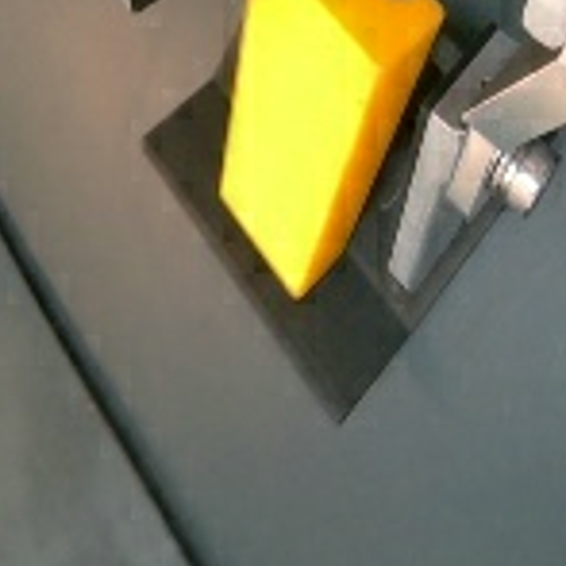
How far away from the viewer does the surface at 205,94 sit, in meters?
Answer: 0.261 meters.
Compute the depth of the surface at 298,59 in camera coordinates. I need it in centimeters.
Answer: 16.9 centimeters.
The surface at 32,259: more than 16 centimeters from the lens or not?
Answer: Yes.
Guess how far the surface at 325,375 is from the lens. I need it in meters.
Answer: 0.230 meters.
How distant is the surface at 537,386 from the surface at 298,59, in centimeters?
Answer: 13.1 centimeters.
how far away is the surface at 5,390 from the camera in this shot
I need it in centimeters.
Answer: 32.3 centimeters.
